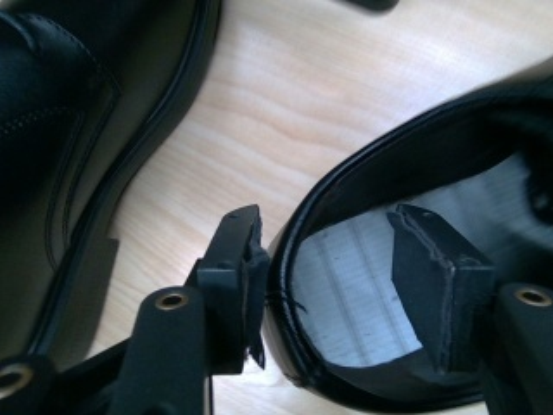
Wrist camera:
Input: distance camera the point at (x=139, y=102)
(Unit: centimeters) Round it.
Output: 18 cm
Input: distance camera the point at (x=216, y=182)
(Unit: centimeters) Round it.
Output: 21 cm
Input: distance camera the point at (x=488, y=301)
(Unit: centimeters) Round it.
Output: 7 cm
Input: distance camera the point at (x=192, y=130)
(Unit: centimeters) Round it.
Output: 21 cm
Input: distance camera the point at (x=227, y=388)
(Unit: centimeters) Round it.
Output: 19 cm
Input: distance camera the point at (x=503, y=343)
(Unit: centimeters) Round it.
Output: 6 cm
